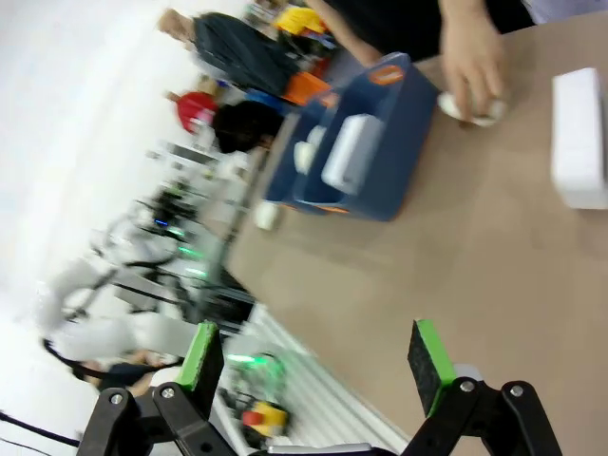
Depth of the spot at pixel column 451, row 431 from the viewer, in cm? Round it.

The spot at pixel column 451, row 431 sits about 7 cm away.

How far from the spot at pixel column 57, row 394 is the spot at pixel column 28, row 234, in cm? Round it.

~209 cm

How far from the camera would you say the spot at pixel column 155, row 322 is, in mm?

Somewhere near 897 mm.

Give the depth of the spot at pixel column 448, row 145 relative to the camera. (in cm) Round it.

About 47 cm from the camera.

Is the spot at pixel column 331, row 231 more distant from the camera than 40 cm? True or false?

true

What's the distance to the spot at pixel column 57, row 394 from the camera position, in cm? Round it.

Estimated at 313 cm.

